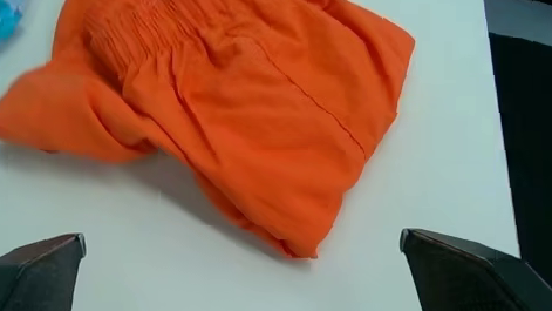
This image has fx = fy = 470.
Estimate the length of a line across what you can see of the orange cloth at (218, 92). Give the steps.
Physical span ~ 20.4 cm
Endpoints: (62, 11), (363, 167)
Span in pixels = sqrt((363 - 62)**2 + (167 - 11)**2) = 339 px
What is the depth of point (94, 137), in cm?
23.9
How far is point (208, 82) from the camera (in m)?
0.251
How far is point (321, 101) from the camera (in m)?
0.261
